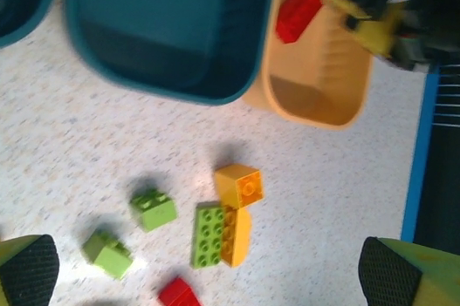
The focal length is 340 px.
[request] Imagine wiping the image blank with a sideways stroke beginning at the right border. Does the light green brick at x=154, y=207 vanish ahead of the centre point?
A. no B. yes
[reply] A. no
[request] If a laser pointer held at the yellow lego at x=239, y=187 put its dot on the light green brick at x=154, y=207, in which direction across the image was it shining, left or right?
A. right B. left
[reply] B. left
